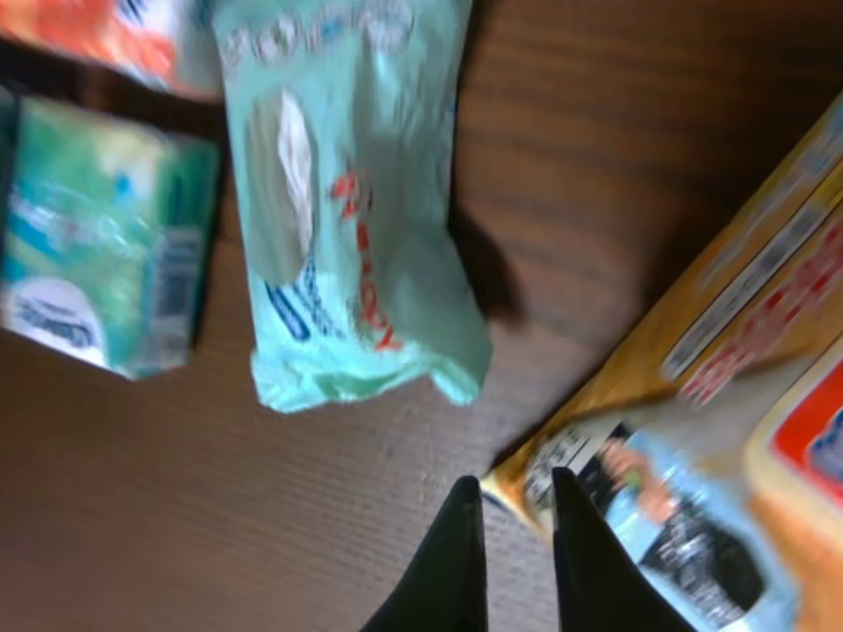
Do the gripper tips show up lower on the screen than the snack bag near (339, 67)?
Yes.
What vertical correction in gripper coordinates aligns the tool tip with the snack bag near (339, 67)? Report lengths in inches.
You'd move 2.7 in up.
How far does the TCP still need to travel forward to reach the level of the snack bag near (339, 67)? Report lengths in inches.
Estimated 2.8 in.
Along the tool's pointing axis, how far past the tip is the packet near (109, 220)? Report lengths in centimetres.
8.7 cm ahead.
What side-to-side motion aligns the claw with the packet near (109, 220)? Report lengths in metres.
From here, 0.114 m to the left.
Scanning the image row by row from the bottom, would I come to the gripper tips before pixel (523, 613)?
No.
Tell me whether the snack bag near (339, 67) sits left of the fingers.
yes
